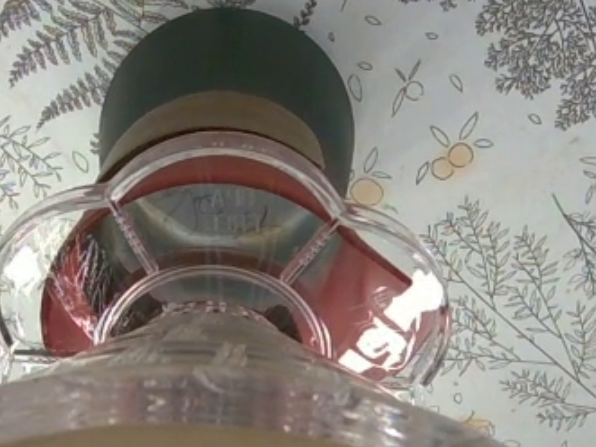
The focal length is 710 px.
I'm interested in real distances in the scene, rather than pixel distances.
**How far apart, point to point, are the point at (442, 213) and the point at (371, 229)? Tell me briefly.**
14.8 centimeters or so.

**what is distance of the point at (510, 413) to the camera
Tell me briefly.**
33.1 centimeters, roughly.

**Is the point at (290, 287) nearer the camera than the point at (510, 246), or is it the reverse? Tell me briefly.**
It looks like the point at (290, 287) is nearer.

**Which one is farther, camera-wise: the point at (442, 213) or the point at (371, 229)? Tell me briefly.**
The point at (442, 213) is further.

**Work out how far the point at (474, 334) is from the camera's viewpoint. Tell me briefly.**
It's 31.1 centimeters away.

